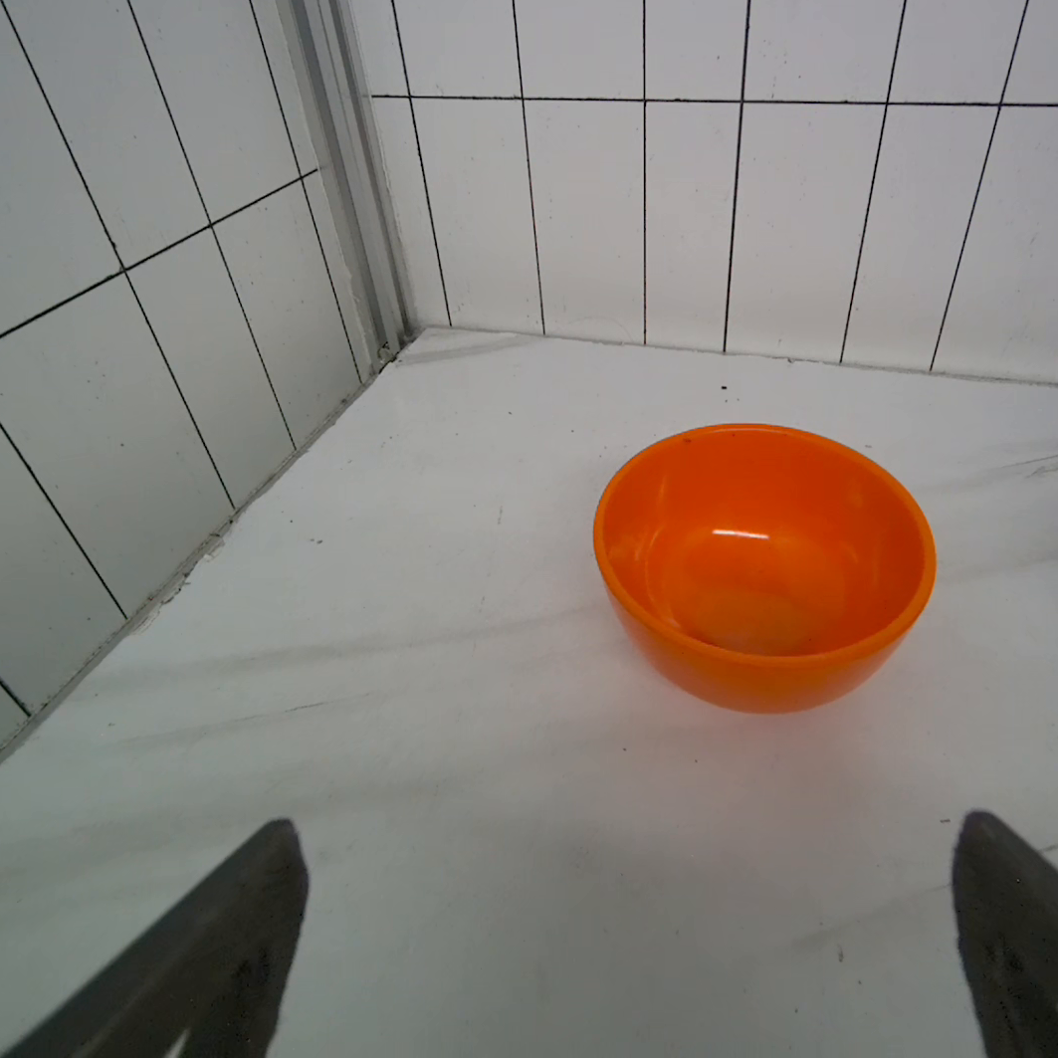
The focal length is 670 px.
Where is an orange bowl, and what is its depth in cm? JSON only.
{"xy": [763, 545], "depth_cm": 27.4}
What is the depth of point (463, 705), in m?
0.246
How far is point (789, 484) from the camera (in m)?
0.263
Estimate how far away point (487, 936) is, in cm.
18.6
